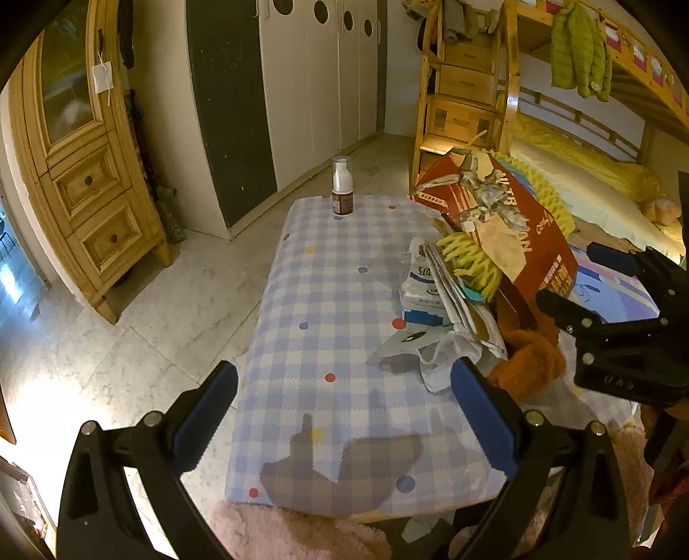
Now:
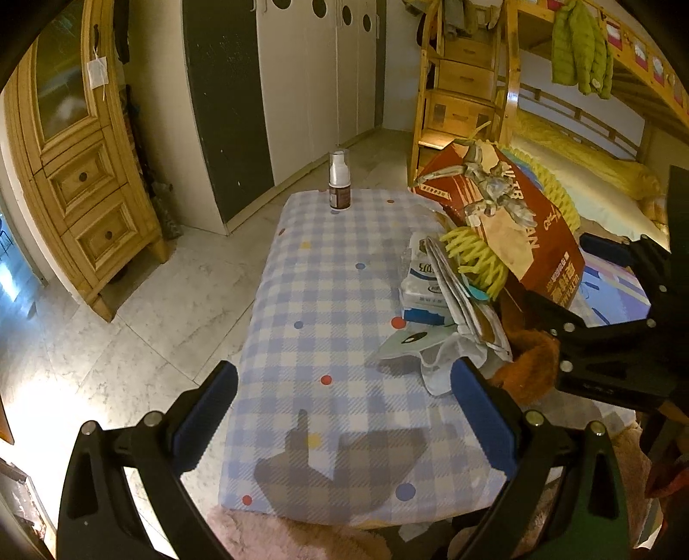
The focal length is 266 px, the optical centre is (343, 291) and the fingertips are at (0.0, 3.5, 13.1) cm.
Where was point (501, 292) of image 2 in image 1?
[496, 294]
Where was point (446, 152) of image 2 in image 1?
[443, 161]
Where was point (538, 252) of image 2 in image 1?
[530, 255]
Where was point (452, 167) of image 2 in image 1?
[449, 176]
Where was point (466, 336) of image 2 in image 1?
[461, 334]
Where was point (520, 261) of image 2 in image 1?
[513, 263]
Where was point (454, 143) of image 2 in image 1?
[451, 152]
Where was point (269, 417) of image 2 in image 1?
[275, 412]
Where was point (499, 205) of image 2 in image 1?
[493, 211]
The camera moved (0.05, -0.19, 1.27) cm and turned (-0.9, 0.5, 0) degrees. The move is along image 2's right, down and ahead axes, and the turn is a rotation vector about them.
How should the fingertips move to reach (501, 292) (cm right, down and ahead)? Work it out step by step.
Match in image 1: (496, 294)
Lens distortion: too large to triangulate
Depth by eye ≈ 19.8 cm
Right of the camera ≈ 13.4 cm
Down from the camera ≈ 0.1 cm
Offset = (right, down, depth) - fingertips = (13.4, 0.1, 19.8) - (0.0, 3.5, 13.1) = (13.4, -3.4, 6.7) cm
Between the fingers? no
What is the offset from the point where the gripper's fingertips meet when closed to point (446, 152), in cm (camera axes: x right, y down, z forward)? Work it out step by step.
Match in image 1: (443, 161)
Lens distortion: too large to triangulate
Depth by eye ≈ 19.1 cm
Right of the camera ≈ 8.7 cm
Down from the camera ≈ -11.8 cm
Offset = (right, down, depth) - fingertips = (8.7, -11.8, 19.1) - (0.0, 3.5, 13.1) = (8.7, -15.3, 6.0) cm
Between the fingers? no
